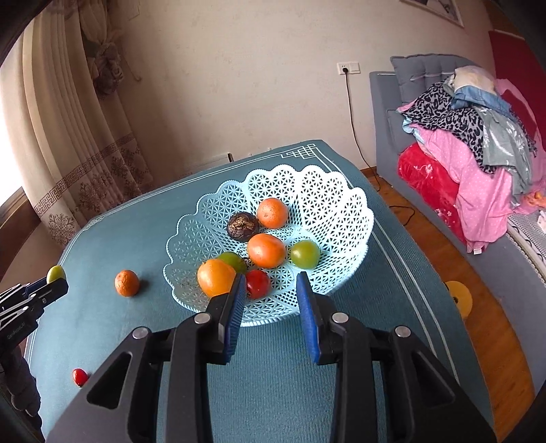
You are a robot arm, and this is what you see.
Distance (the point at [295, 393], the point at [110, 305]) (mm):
288
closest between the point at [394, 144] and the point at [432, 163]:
point at [432, 163]
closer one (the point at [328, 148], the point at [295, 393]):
point at [295, 393]
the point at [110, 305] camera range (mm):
235
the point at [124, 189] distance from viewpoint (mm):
964
